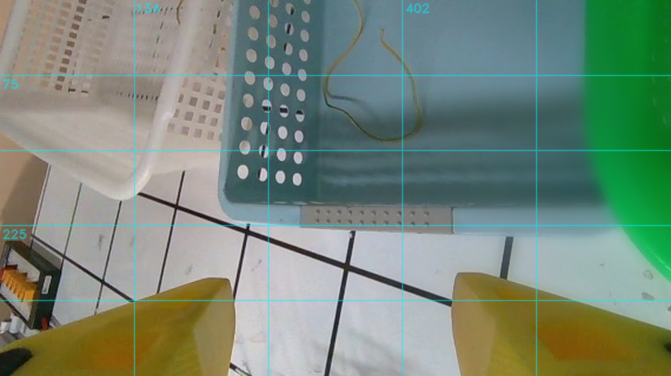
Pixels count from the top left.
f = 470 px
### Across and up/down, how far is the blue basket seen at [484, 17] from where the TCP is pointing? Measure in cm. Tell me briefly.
I'd say 9 cm right and 1 cm up.

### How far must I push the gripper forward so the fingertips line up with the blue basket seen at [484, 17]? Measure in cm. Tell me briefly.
21 cm.

